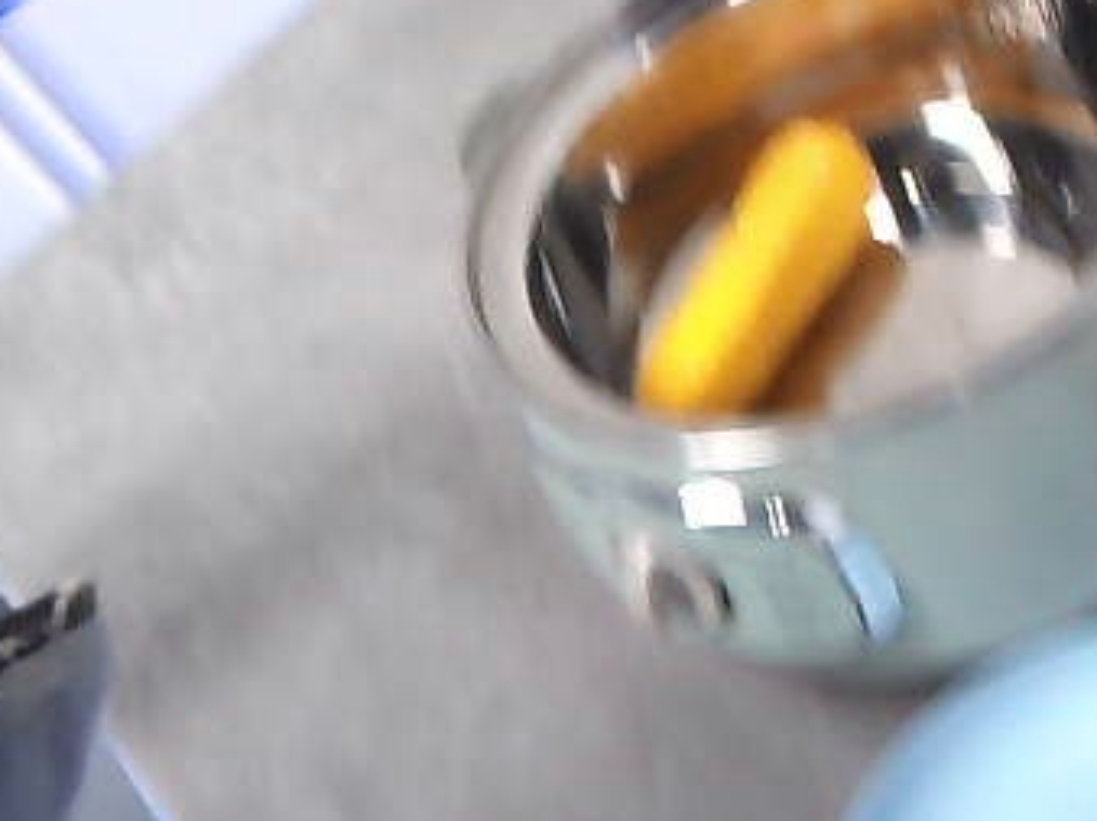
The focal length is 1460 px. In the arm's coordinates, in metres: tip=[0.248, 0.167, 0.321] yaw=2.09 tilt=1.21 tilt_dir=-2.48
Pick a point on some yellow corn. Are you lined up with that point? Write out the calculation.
Yellow corn: pixel (764, 261)
Going straight down, the gripper lands: below the image
Error right in the image ≈ -0.027 m
Error up in the image ≈ 0.292 m
Image right, in the arm's axes = (cos(yaw), sin(yaw)) = (cos(2.09), sin(2.09)) = (-0.496, 0.868)
Image up, in the arm's axes = (-sin(yaw), cos(yaw)) = (-0.868, -0.496)
Move = error right · image right + error up · image up = -0.027 · (-0.496, 0.868) + 0.292 · (-0.868, -0.496) = (-0.240, -0.168) m
Target = tip + move = (0.248, 0.167) + (-0.240, -0.168) = (0.008, -0.001) m
Distance to move = √((-0.240)² + (-0.168)²) = 0.293 m
Lined up (within 0.02 m)? 0.293 ≥ 0.02, so no
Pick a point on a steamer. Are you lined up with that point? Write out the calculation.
Steamer: pixel (991, 446)
Going straight down, the gripper lands: below the image
Error right in the image ≈ 0.031 m
Error up in the image ≈ 0.171 m
Image right, in the arm's axes = (cos(yaw), sin(yaw)) = (cos(2.09), sin(2.09)) = (-0.496, 0.868)
Image up, in the arm's axes = (-sin(yaw), cos(yaw)) = (-0.868, -0.496)
Move = error right · image right + error up · image up = 0.031 · (-0.496, 0.868) + 0.171 · (-0.868, -0.496) = (-0.164, -0.058) m
Target = tip + move = (0.248, 0.167) + (-0.164, -0.058) = (0.084, 0.109) m
Distance to move = √((-0.164)² + (-0.058)²) = 0.174 m
Lined up (within 0.02 m)? 0.174 ≥ 0.02, so no
